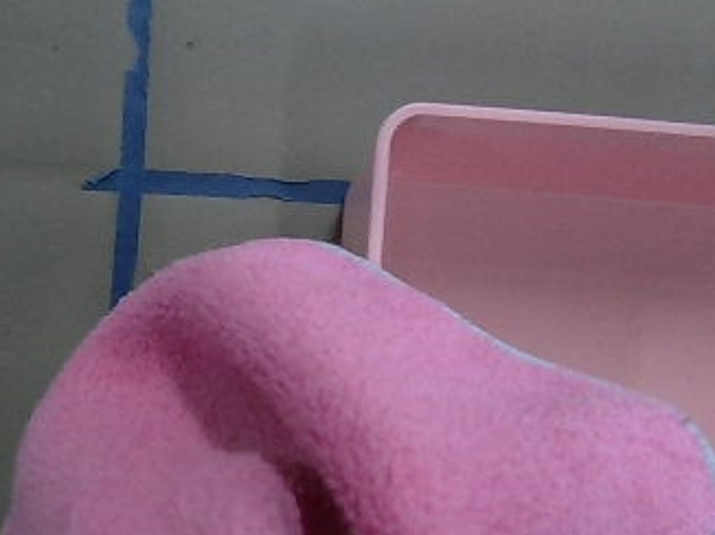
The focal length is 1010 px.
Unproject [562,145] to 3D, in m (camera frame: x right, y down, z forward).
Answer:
(0.071, -0.043, 0.370)

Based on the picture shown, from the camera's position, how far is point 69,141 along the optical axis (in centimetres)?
40.7

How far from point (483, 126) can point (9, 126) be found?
0.19 meters

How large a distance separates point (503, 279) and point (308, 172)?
0.10 meters

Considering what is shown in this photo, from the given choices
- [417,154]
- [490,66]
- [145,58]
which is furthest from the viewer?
[490,66]

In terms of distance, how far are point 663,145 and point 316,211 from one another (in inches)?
5.38

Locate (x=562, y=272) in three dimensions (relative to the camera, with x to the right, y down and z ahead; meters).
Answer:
(0.086, 0.003, 0.444)

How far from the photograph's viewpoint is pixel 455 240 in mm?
435

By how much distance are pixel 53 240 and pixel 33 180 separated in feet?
0.08

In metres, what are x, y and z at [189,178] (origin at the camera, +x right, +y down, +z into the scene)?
(-0.069, -0.037, 0.415)

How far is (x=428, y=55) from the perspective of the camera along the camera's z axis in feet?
1.43

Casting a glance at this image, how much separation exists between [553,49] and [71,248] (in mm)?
220

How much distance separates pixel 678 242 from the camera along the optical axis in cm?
45.5

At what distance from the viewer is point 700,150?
367 mm

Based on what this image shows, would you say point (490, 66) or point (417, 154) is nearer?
point (417, 154)

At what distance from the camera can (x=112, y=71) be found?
41.1 cm

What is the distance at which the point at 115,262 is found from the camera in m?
0.41

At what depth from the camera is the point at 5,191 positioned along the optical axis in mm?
401

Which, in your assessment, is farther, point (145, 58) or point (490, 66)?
point (490, 66)

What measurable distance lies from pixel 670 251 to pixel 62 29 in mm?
273

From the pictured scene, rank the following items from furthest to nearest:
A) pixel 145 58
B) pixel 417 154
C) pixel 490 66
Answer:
pixel 490 66 > pixel 145 58 > pixel 417 154

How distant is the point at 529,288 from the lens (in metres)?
0.44

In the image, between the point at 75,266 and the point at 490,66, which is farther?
the point at 490,66
